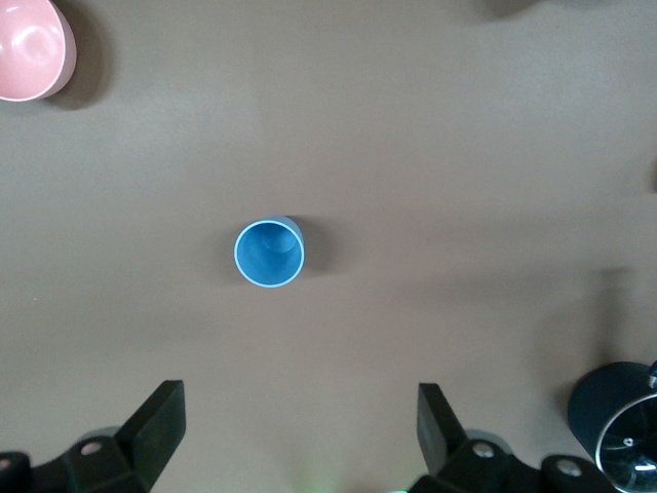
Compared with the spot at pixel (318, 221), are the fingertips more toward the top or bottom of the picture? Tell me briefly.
The fingertips are nearer the bottom of the picture than the spot at pixel (318, 221).
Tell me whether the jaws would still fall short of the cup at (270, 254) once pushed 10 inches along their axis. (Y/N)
Y.
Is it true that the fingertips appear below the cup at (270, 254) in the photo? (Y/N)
Y.
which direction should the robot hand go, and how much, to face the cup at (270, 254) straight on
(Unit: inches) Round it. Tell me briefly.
The offset is 3 inches to the left and 0 inches up.
